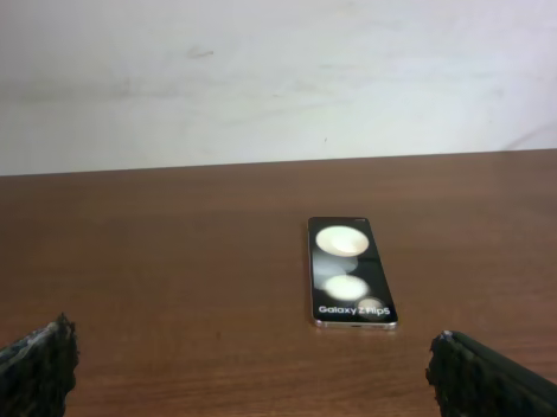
<question>how far is the phone away from the gripper tips
In mm, please.</question>
<answer>265 mm.</answer>
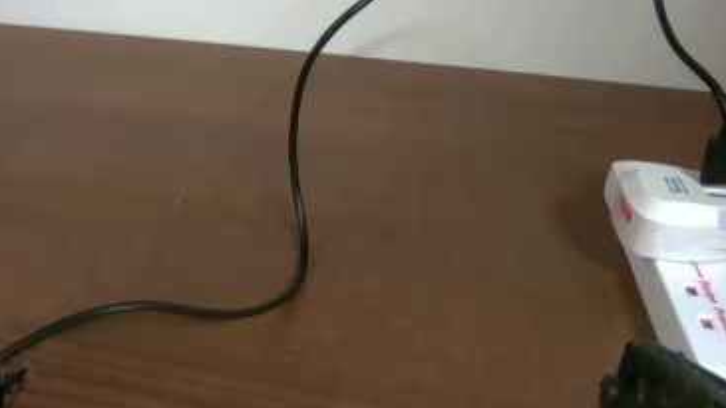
<question>how far is the white adapter located at (689, 229) away from the gripper tips
In mm, please.</question>
<answer>306 mm.</answer>
